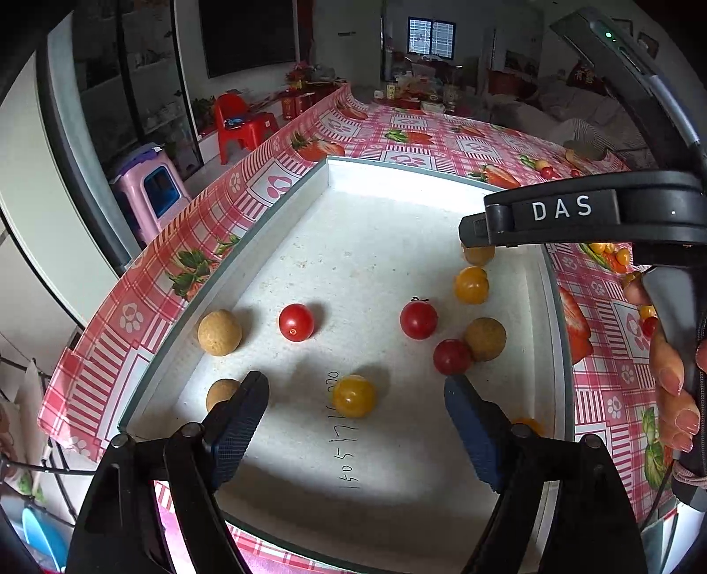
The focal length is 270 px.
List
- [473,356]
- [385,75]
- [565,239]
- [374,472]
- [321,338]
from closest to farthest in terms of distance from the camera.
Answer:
1. [565,239]
2. [374,472]
3. [473,356]
4. [321,338]
5. [385,75]

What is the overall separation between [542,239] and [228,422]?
0.386 feet

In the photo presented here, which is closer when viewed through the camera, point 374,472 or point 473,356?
point 374,472

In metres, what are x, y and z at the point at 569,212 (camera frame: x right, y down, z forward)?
(0.065, -0.024, 0.061)

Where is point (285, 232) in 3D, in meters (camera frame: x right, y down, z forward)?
(-0.057, -0.046, 0.220)

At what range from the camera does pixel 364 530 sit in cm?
8.6

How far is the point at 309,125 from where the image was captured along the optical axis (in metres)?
0.36

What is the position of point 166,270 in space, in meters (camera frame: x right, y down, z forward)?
(-0.128, -0.013, 0.156)

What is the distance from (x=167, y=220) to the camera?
1076mm

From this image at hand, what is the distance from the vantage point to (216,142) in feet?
5.43

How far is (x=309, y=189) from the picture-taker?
0.24 m

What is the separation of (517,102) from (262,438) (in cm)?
306.4

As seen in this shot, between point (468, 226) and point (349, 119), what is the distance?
0.45 m

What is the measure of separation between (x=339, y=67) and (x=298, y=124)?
14.198 feet

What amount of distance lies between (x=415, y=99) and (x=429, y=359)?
6.054 feet

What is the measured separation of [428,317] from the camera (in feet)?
0.47

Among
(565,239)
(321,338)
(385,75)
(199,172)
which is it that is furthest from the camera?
(385,75)

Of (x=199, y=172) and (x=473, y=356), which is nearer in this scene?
(x=473, y=356)

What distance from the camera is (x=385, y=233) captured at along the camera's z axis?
0.22m

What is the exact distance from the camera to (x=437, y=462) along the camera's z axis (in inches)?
4.21

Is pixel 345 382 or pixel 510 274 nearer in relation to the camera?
pixel 345 382

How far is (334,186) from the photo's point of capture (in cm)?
27.9

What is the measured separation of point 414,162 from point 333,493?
1.208 ft
